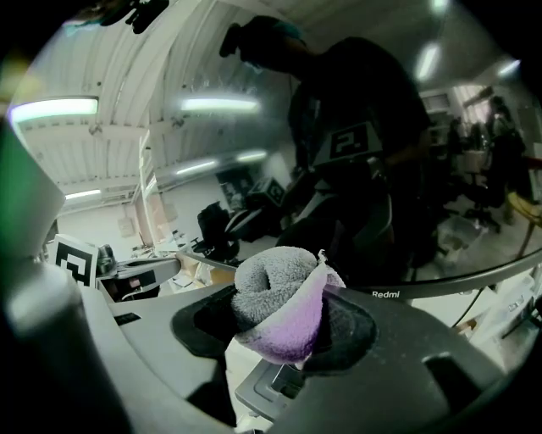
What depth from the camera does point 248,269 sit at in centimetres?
8.6

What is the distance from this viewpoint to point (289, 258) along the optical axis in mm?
85

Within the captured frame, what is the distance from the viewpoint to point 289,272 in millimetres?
79

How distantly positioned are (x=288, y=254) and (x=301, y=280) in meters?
0.020

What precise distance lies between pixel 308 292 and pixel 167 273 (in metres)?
0.238

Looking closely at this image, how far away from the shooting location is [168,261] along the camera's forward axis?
177 millimetres

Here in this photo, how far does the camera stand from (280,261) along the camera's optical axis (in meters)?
0.085

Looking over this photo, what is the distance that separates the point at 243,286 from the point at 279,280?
25 mm

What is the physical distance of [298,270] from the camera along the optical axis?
0.080 metres

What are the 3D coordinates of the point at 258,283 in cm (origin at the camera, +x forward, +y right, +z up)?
(8.0, -1.0, -4.4)

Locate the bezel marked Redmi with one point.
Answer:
(399, 294)

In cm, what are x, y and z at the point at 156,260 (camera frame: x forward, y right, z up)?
(17.2, -20.3, -7.5)

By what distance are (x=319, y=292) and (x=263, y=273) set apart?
0.038 m

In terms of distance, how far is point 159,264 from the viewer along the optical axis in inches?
6.69

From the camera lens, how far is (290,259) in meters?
0.084
